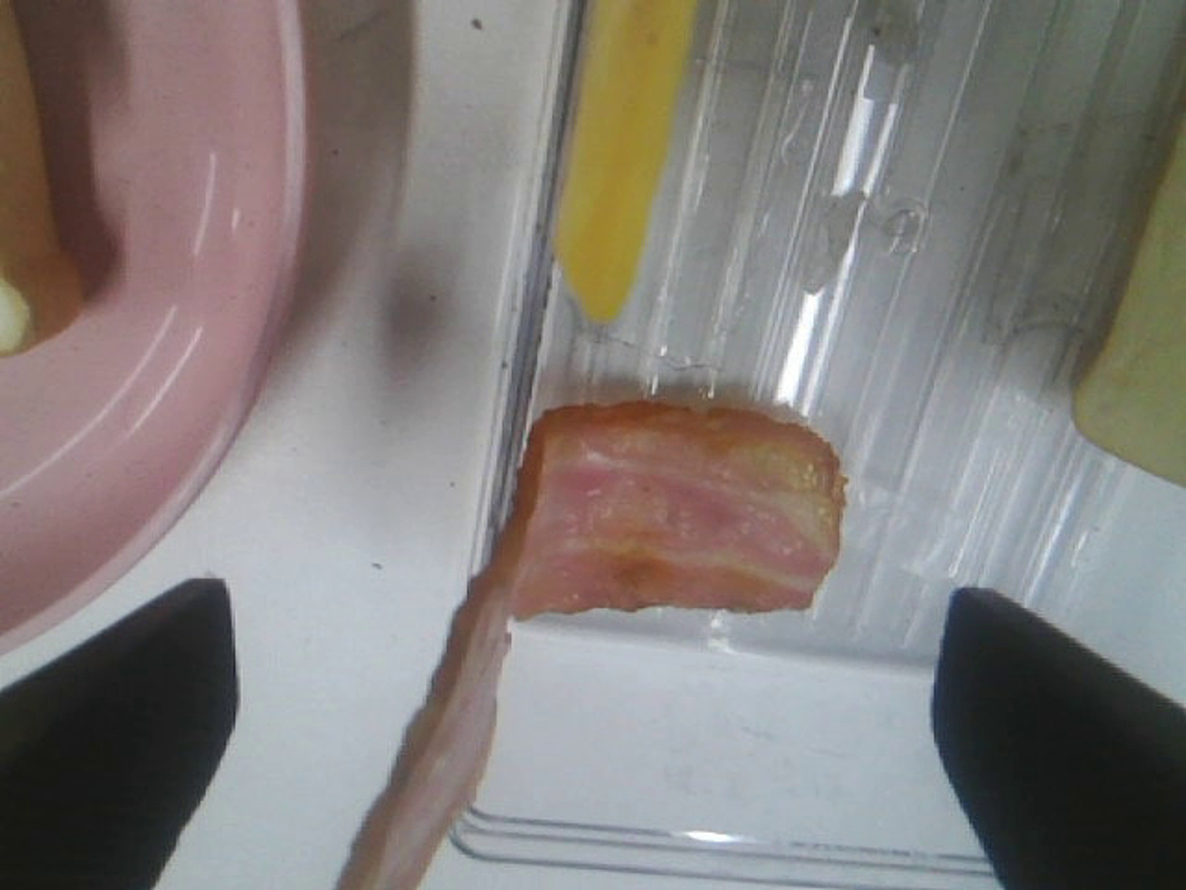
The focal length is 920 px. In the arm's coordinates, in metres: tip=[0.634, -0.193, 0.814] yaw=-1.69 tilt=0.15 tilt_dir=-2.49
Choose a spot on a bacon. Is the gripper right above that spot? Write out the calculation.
Bacon: pixel (649, 501)
Where the gripper would land: (558, 452)
Gap right in the picture ≈ 0.018 m
Gap up in the picture ≈ -0.014 m
Picture right, in the arm's axes = (cos(yaw), sin(yaw)) = (cos(-1.69), sin(-1.69)) = (-0.119, -0.993)
Picture up, in the arm's axes = (-sin(yaw), cos(yaw)) = (0.993, -0.119)
Move = gap right × picture right + gap up × picture up = 0.018 × (-0.119, -0.993) + (-0.014) × (0.993, -0.119) = (-0.016, -0.016) m
Goal = tip + move = (0.634, -0.193) + (-0.016, -0.016) = (0.618, -0.209) m
Length of the move = √((-0.016)² + (-0.016)²) = 0.023 m
Lined up (within 0.02 m)? 0.023 ≥ 0.02, so no
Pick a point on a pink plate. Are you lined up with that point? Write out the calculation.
Pink plate: pixel (171, 101)
Where the gripper would land: (558, 452)
Gap right in the picture ≈ -0.059 m
Gap up in the picture ≈ 0.058 m
Picture right, in the arm's axes = (cos(yaw), sin(yaw)) = (cos(-1.69), sin(-1.69)) = (-0.119, -0.993)
Picture up, in the arm's axes = (-sin(yaw), cos(yaw)) = (0.993, -0.119)
Move = gap right × picture right + gap up × picture up = -0.059 × (-0.119, -0.993) + 0.058 × (0.993, -0.119) = (0.065, 0.052) m
Goal = tip + move = (0.634, -0.193) + (0.065, 0.052) = (0.699, -0.141) m
Length of the move = √(0.065² + 0.052²) = 0.083 m
Lined up (within 0.02 m)? 0.083 ≥ 0.02, so no
